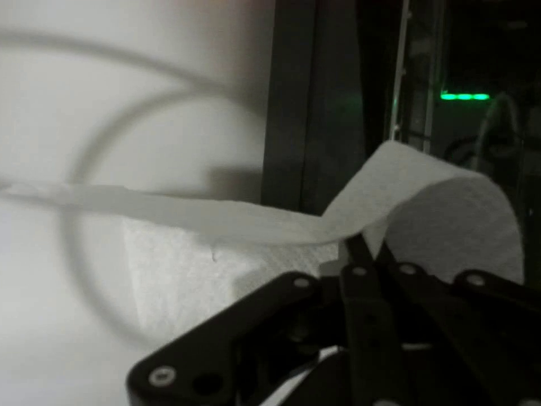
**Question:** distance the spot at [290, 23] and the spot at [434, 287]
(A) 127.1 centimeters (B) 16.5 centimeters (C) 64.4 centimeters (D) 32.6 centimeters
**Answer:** B

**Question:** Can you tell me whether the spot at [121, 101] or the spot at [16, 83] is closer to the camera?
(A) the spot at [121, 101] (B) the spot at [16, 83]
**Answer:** B

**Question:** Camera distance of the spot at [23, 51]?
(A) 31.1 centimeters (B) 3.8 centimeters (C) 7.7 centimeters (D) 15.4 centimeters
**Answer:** D

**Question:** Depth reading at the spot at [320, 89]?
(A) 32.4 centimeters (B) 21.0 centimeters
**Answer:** B

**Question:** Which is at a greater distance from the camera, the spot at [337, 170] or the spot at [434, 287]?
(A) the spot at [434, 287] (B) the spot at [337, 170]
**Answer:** B

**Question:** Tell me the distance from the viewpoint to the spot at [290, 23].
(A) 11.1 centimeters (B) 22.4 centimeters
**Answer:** B

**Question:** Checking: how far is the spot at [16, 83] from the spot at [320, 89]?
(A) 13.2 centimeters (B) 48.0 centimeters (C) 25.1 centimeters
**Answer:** A

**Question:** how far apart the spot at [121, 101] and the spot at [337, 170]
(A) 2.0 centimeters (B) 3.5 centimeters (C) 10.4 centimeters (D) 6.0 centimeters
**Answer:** C

